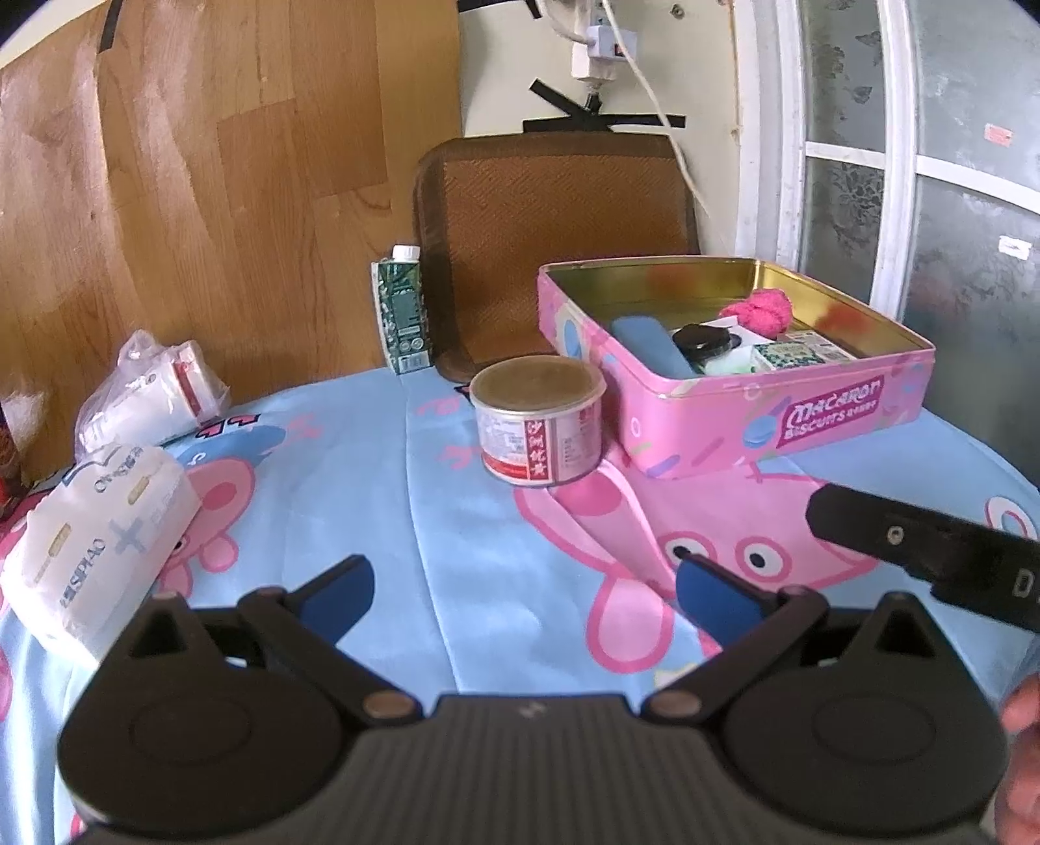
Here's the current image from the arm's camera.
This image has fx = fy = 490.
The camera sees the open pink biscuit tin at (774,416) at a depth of 29 centimeters.
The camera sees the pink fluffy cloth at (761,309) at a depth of 45 centimeters.
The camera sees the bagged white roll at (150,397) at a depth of 35 centimeters.
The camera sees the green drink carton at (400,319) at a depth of 47 centimeters.
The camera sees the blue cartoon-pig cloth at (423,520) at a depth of 28 centimeters.
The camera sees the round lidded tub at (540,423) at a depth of 28 centimeters.
